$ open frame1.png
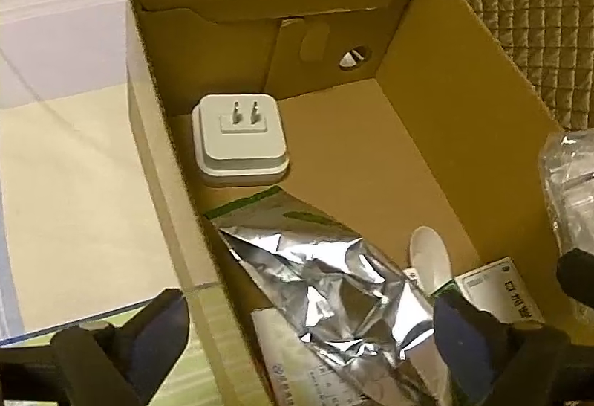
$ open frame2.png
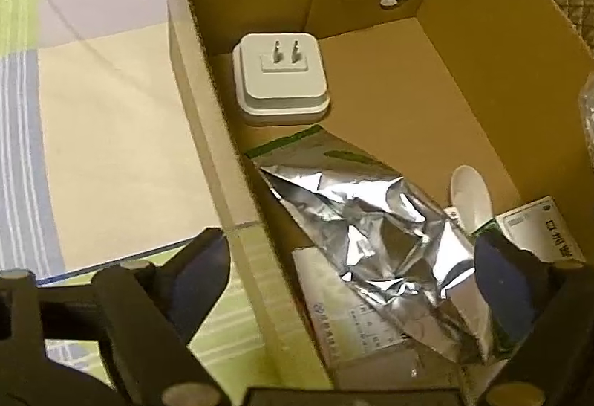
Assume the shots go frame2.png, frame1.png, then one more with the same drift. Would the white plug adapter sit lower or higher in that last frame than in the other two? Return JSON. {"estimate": "lower"}
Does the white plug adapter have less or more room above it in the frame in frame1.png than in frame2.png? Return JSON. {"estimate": "more"}
